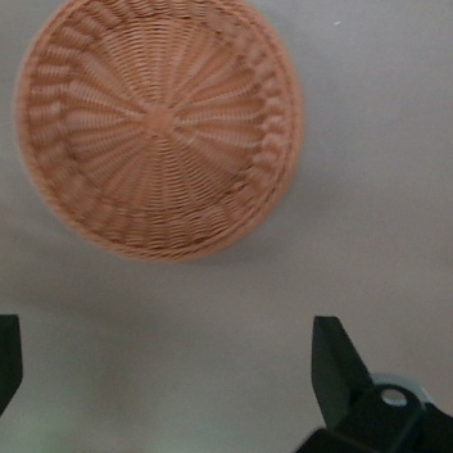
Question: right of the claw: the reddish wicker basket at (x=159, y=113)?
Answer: no

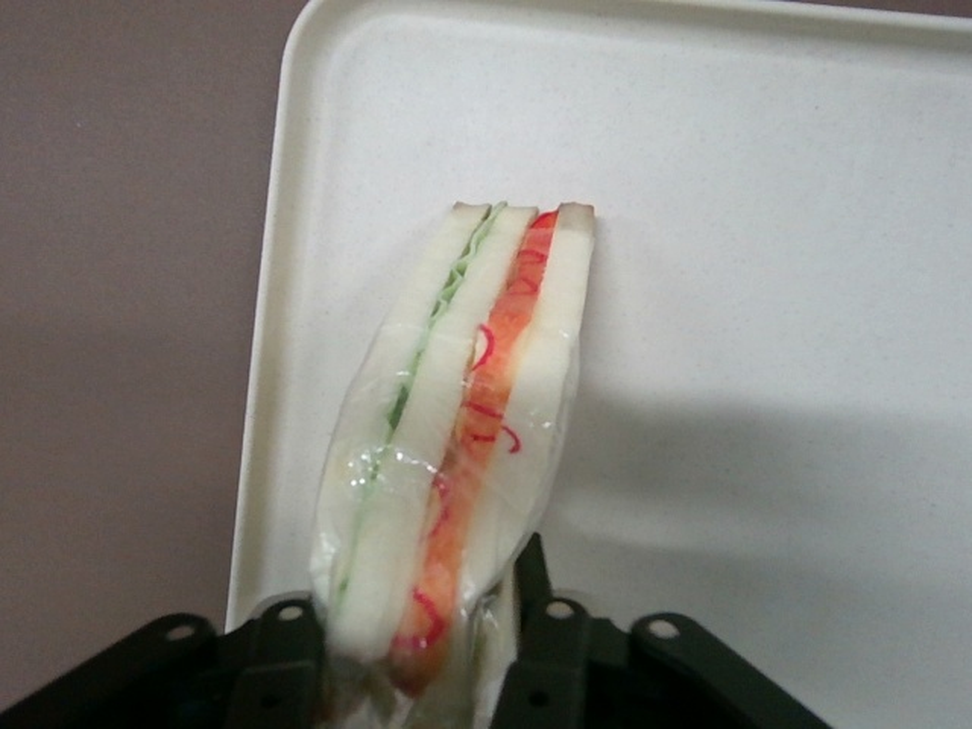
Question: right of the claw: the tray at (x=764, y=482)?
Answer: yes

